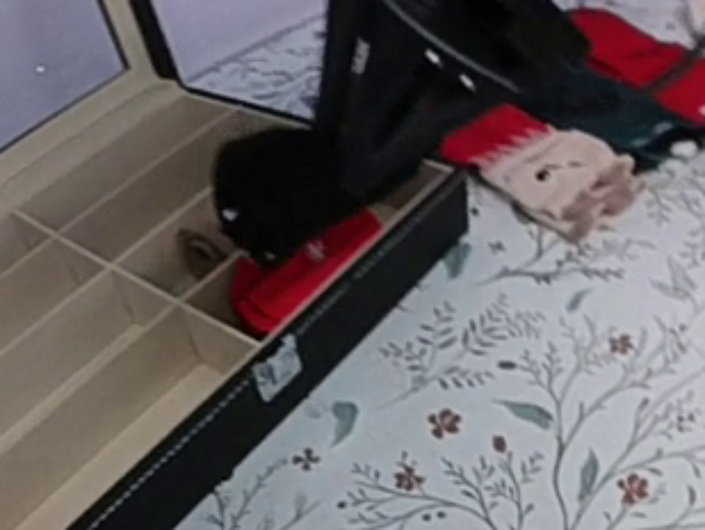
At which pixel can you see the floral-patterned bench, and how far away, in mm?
(544, 519), 321 mm

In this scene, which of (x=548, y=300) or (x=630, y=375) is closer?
(x=630, y=375)

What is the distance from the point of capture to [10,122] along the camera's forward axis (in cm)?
50.7

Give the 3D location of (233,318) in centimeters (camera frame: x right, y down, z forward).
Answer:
(-6.3, 2.8, 40.9)

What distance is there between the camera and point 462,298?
433 mm

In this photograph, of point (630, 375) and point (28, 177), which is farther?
point (28, 177)

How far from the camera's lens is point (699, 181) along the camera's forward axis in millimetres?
487

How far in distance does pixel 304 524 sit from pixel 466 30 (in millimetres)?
219

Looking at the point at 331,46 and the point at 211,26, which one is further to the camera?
the point at 211,26

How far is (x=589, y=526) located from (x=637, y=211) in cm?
22.7

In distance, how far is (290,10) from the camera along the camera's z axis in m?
0.76

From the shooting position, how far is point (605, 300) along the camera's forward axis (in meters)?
0.42

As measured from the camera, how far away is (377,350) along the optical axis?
411mm

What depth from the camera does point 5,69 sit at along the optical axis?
49.2 cm

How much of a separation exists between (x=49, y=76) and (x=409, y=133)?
33.7 cm

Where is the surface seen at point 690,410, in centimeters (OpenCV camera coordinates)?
(16.6, 6.9, 35.2)

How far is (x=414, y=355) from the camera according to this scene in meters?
0.40

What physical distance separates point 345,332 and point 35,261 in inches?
7.68
